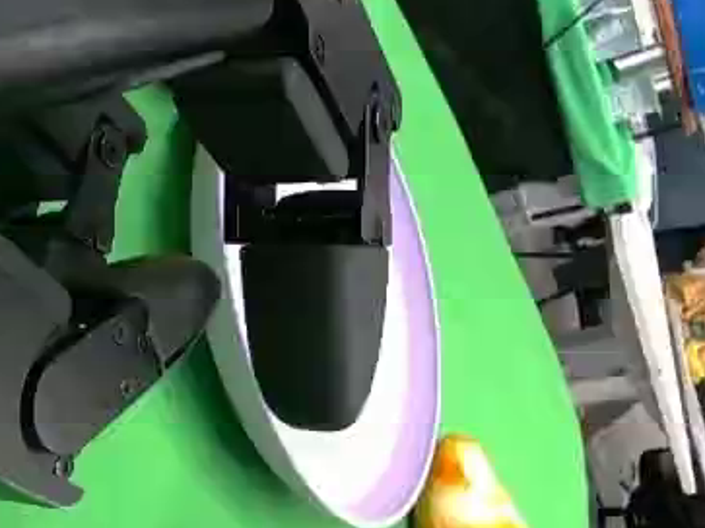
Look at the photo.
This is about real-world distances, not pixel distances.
The segment joining the point at 282,393 and the point at 657,214 has a length of 1.89 m.
The segment joining the point at 639,284 and the point at 453,263 has a length of 0.81 m.
The segment joining the point at 639,282 and the point at 704,90 has a length of 0.33 m.
From the lens, the point at 639,282 is about 1.26 m away.
Seen from the camera, of the point at 453,263 and the point at 704,90 the further one is the point at 704,90.
Measured from the camera, the point at 678,412 is 1.41 m away.
